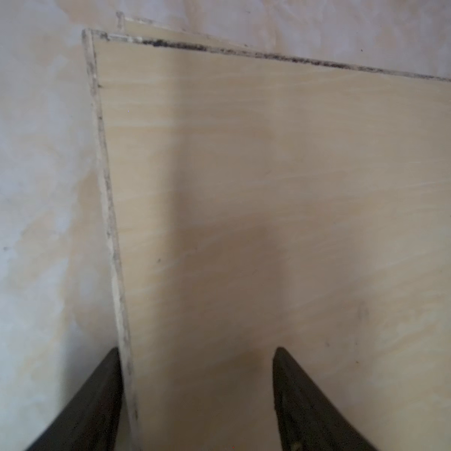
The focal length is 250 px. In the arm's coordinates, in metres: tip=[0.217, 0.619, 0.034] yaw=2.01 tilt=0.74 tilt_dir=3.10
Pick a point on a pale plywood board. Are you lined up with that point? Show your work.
Pale plywood board: pixel (331, 213)
Spot straight below the gripper: (194, 365)
Error right in the picture ≈ 0.075 m
Error up in the picture ≈ 0.061 m
Picture right, in the arm's axes = (cos(yaw), sin(yaw)) = (cos(2.01), sin(2.01)) = (-0.425, 0.905)
Picture up, in the arm's axes = (-sin(yaw), cos(yaw)) = (-0.905, -0.425)
Move = error right * picture right + error up * picture up = 0.075 * (-0.425, 0.905) + 0.061 * (-0.905, -0.425) = (-0.087, 0.042) m
Goal = tip + move = (0.217, 0.619) + (-0.087, 0.042) = (0.130, 0.661) m
Length of the move = sqrt((-0.087)^2 + 0.042^2) = 0.097 m
Lined up (within 0.02 m)? 0.097 >= 0.02, so no
